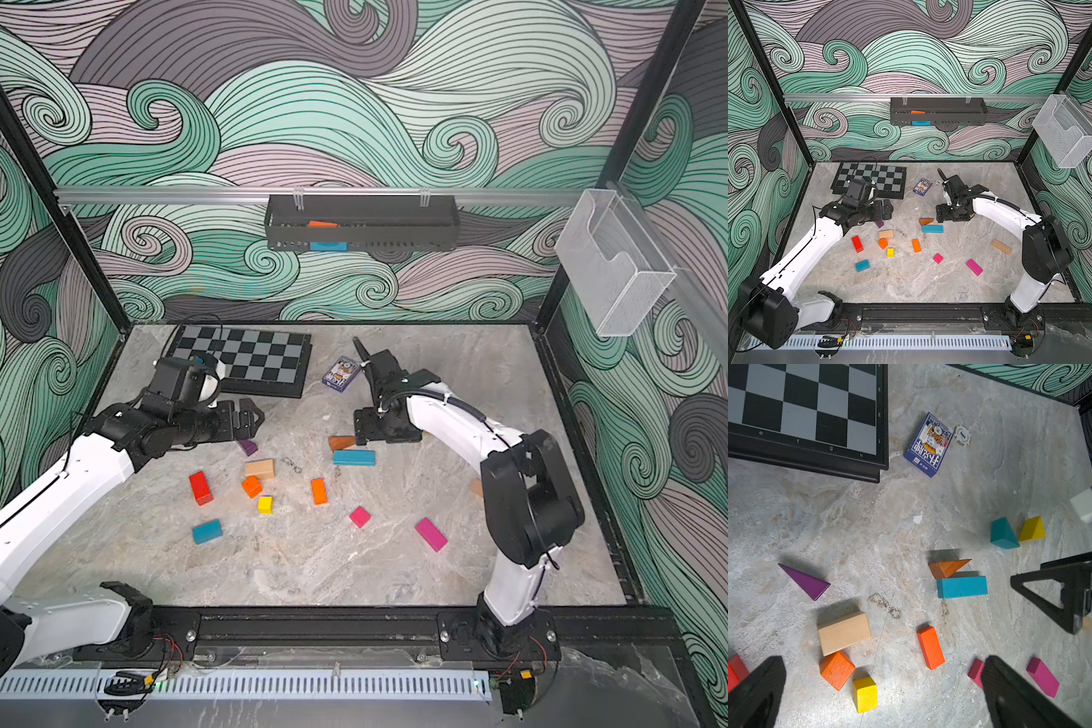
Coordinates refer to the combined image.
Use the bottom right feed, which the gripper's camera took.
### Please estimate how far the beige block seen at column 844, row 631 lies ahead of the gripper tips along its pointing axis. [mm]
Still 111 mm.

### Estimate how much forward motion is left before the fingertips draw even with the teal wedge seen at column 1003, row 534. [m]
Roughly 0.266 m ahead of the tips.

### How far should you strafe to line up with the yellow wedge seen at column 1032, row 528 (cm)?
Looks like 29.0 cm to the right.

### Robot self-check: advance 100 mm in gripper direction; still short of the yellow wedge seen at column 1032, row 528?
yes

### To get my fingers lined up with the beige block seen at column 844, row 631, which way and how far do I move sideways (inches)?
Estimate: 1.7 in to the left.

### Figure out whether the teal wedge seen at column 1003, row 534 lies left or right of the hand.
Right, as far as I can tell.

